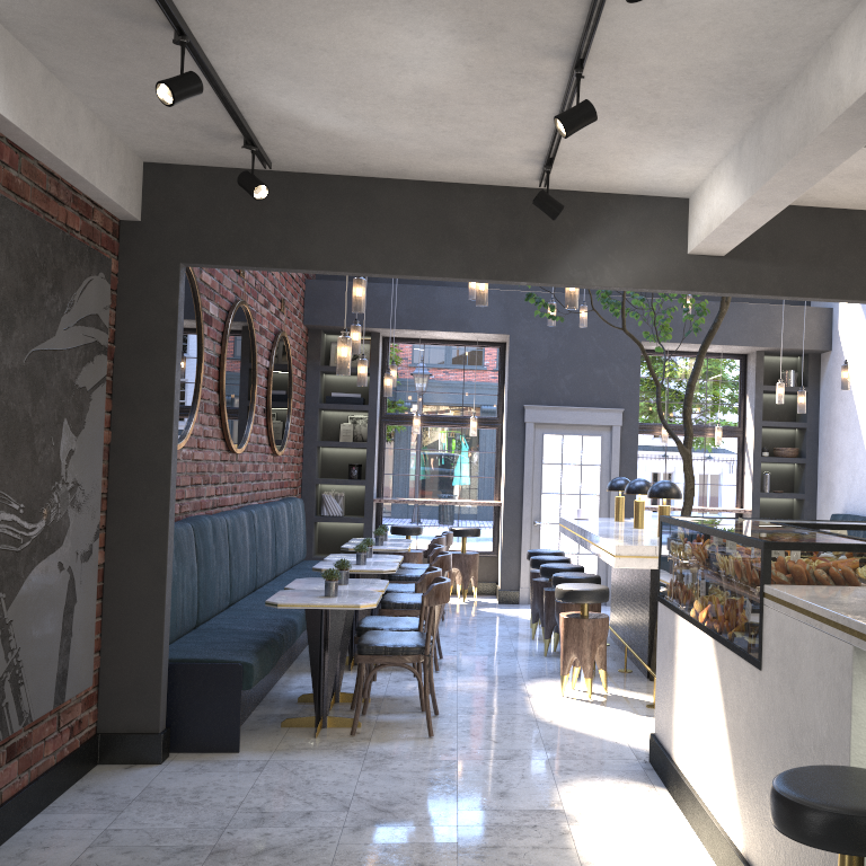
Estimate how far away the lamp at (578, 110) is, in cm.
358.4
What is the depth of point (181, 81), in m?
3.37
